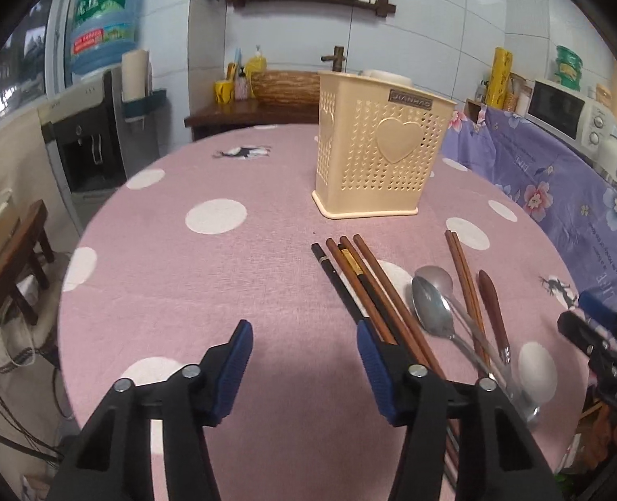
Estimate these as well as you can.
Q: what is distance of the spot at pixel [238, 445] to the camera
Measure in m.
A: 0.103 m.
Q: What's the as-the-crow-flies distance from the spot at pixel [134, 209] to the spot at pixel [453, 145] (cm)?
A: 90.0 cm.
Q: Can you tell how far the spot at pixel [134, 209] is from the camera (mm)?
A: 263 mm.
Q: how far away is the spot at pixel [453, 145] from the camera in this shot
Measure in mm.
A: 692 mm.
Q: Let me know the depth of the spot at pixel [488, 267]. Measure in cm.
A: 23.5 cm.
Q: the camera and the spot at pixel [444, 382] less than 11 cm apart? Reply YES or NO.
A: YES.
